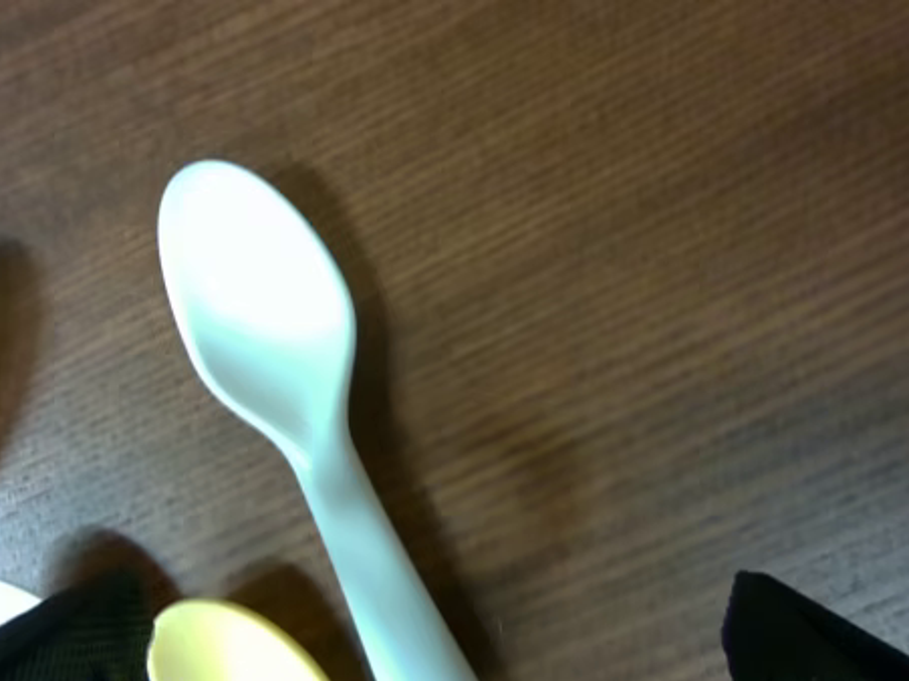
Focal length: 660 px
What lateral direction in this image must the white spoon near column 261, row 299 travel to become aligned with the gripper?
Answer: right
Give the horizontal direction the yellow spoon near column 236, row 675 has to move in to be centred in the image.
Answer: right
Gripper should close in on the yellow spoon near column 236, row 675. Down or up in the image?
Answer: down
